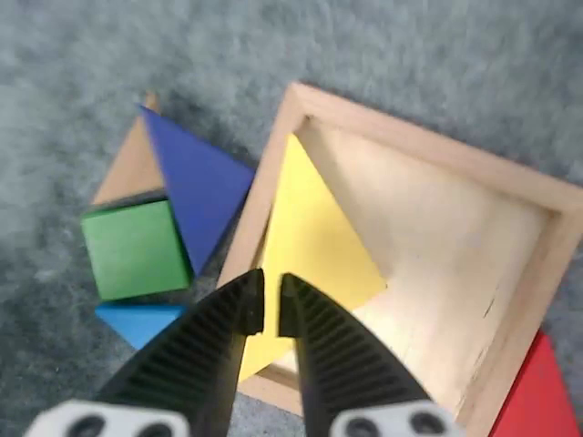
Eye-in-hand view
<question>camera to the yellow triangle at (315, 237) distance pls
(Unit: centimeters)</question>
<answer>16.0 centimeters</answer>
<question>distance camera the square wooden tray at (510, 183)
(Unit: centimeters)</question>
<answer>15.1 centimeters</answer>
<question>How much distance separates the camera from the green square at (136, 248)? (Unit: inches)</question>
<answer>6.5 inches</answer>
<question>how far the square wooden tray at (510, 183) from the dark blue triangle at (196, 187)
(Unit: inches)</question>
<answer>4.6 inches</answer>
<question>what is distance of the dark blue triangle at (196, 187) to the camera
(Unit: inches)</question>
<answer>6.3 inches</answer>
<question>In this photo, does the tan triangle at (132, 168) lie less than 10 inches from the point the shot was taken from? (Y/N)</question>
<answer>Y</answer>
